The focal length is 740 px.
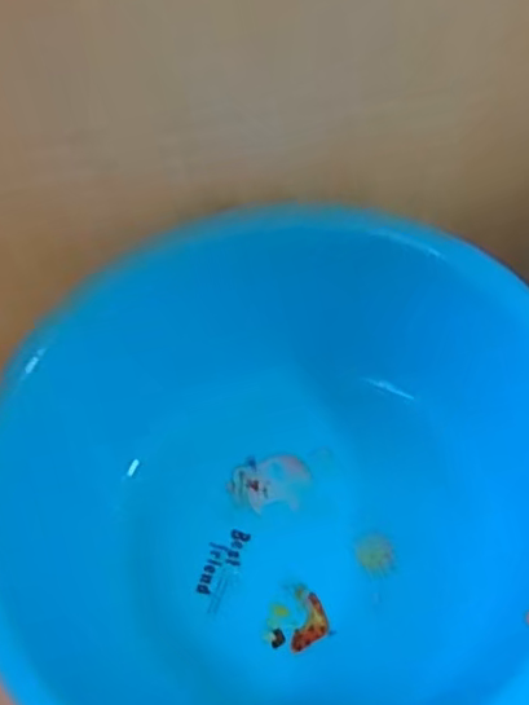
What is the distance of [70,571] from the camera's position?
0.638 metres

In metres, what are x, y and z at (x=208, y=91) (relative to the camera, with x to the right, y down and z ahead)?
(-0.042, -0.199, 0.661)

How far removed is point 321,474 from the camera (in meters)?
0.730

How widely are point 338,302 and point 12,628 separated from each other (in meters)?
0.406

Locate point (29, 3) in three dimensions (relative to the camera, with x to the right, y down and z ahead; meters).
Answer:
(-0.157, -0.226, 0.581)

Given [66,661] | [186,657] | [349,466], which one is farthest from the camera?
[349,466]

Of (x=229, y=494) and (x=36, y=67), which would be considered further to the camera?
(x=229, y=494)

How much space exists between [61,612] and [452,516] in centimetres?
35.9

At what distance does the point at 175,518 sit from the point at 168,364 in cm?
14.7

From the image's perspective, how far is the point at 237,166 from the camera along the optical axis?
717 mm

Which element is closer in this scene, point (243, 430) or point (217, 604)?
point (217, 604)

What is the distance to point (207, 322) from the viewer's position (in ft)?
2.397

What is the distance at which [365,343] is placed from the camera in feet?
2.364

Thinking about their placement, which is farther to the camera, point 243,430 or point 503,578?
point 243,430

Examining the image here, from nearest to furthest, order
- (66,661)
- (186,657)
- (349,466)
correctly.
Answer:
(66,661) < (186,657) < (349,466)

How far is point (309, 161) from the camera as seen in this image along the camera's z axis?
0.731 m

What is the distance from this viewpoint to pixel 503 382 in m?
0.636

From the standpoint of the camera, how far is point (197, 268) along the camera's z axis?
2.386 ft

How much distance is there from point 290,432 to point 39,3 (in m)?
0.394

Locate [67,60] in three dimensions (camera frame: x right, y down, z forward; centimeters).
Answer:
(-14.4, -20.6, 62.4)

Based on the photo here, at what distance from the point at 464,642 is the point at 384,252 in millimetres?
350

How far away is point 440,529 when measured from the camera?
0.666 meters

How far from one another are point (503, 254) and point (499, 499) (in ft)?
1.280
